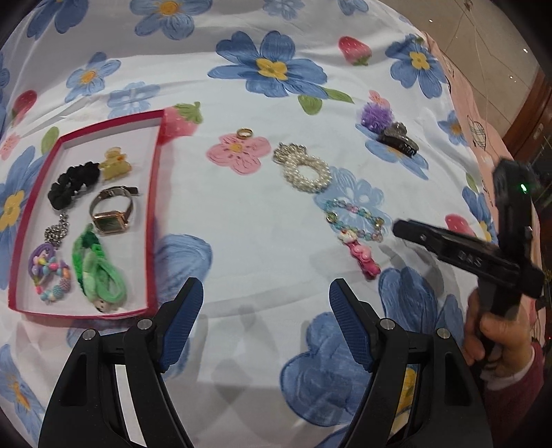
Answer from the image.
Say how far the spot at (308, 118) is from the spot at (139, 280).
A. 16.6 centimetres
B. 69.7 centimetres
C. 34.0 centimetres
C
Is the camera closer to the spot at (119, 94) than to the spot at (327, 264)?
A. No
B. Yes
A
What's the spatial distance between the spot at (327, 264) and the spot at (119, 94)?
A. 91.7 centimetres
B. 372.2 centimetres
C. 184.8 centimetres
D. 45.5 centimetres
D
distance camera the spot at (354, 388)
A. 12.6 centimetres
B. 55.5 centimetres
C. 6.0 centimetres
D. 26.4 centimetres
A
Estimate, in the real 3D scene, the distance from the spot at (354, 388) to the spot at (367, 330).
A. 11.3 centimetres
B. 6.2 centimetres
A
Is the spot at (428, 274) in front of the spot at (367, 330), as seen from the camera?
A. Yes
B. No
B
